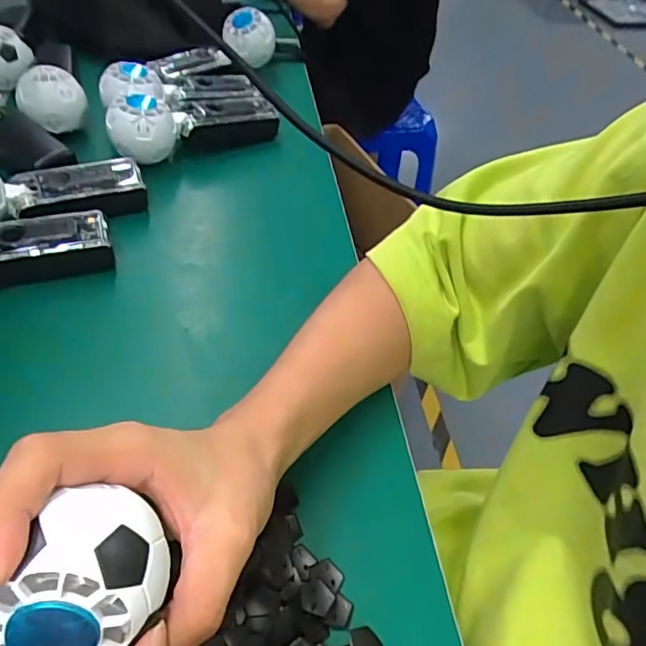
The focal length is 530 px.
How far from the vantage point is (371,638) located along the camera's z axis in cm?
27.0

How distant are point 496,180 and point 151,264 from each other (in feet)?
0.887

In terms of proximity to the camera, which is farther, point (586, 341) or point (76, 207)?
point (76, 207)

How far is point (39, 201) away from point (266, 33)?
0.380 m

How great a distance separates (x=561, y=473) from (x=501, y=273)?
133 millimetres

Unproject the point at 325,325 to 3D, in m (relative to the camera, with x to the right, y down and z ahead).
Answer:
(0.002, 0.002, 0.325)

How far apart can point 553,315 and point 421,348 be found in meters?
0.085

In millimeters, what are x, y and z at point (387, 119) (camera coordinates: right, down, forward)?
(143, -456, 1221)

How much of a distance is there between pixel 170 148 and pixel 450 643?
0.477 meters

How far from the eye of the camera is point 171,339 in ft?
1.298

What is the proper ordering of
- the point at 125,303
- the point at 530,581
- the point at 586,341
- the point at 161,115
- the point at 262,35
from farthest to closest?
the point at 262,35, the point at 161,115, the point at 125,303, the point at 530,581, the point at 586,341

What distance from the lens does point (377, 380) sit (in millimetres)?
349

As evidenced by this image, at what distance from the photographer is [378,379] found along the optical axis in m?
0.348

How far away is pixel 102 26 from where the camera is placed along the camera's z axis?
2.488ft

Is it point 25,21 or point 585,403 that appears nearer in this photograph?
point 585,403

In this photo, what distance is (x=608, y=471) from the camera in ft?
1.024

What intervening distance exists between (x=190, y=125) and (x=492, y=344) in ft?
1.192

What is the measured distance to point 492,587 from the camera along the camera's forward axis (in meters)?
0.381

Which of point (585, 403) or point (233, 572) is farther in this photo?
point (585, 403)

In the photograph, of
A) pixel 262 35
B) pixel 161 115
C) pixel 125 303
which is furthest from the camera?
pixel 262 35

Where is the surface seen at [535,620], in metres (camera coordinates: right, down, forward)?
(0.144, 0.202, 0.356)

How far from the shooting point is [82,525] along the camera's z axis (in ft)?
0.555

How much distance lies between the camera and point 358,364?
1.078 feet
